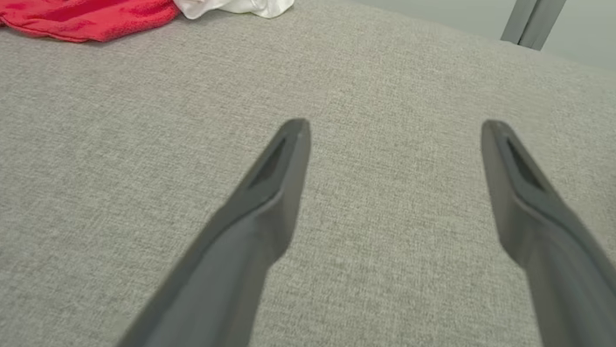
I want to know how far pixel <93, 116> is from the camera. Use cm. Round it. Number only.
25

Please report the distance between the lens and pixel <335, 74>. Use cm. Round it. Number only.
29

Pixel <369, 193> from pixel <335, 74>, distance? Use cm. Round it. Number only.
11

